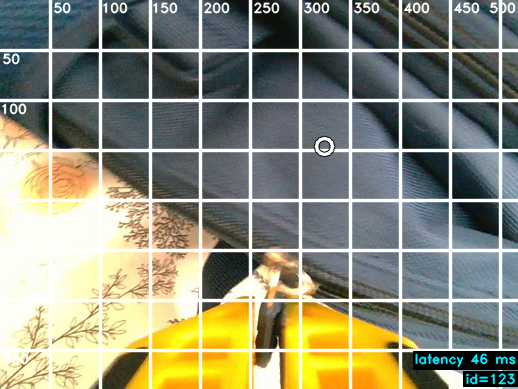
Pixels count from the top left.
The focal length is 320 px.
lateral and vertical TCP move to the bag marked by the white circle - right: 1.3 cm, then up: 4.9 cm
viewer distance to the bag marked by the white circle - 7.7 cm
